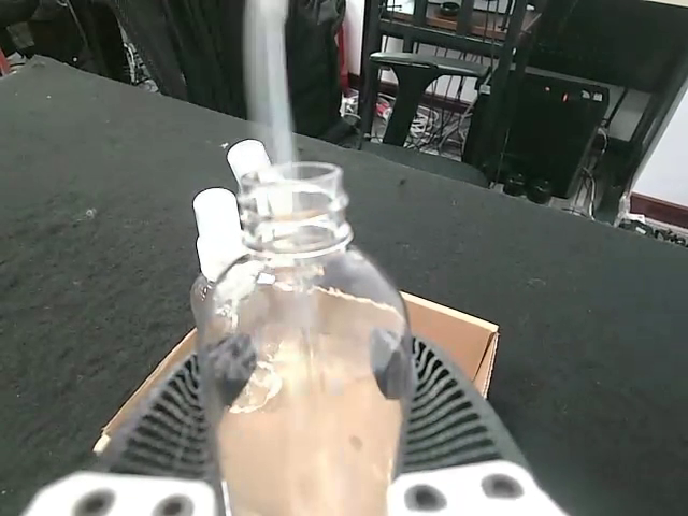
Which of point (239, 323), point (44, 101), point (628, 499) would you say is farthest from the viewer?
point (44, 101)

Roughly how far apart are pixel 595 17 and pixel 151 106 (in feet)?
4.503

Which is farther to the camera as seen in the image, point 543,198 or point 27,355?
point 543,198

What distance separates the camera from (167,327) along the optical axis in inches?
15.47

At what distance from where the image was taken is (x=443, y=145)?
1.830m

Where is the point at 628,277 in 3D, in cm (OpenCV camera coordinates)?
(26.5, 2.4, 44.9)

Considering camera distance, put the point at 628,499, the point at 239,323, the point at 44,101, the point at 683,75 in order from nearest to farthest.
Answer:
the point at 239,323 → the point at 628,499 → the point at 44,101 → the point at 683,75

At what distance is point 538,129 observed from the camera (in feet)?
5.208

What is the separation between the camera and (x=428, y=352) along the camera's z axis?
0.110m

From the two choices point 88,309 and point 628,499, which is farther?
point 88,309

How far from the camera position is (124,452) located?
84 mm

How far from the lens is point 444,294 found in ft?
1.414

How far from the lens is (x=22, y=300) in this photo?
408mm

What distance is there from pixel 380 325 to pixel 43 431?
0.324 m

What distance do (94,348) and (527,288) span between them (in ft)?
1.194

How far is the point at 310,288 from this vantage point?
0.096 m

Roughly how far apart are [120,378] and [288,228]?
319 millimetres

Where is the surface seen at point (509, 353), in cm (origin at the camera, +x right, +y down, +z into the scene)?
(13.5, 8.1, 38.9)

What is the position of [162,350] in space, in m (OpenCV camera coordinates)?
(-0.135, 0.077, 0.377)

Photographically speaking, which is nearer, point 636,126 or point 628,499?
point 628,499

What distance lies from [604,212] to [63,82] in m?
1.553

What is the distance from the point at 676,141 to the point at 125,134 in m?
1.592

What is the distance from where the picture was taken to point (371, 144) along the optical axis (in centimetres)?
116.2
